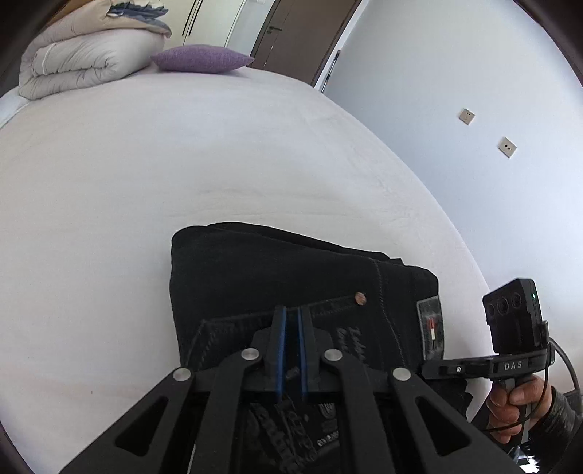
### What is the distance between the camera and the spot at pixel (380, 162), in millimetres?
About 564 mm.

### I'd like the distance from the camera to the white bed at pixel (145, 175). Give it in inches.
About 10 in.

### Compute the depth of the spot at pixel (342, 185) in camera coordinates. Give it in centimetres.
About 39 cm.

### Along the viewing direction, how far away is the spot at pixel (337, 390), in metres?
About 0.07 m.

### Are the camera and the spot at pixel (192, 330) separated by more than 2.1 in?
Yes.

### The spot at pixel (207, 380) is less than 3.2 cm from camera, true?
No.

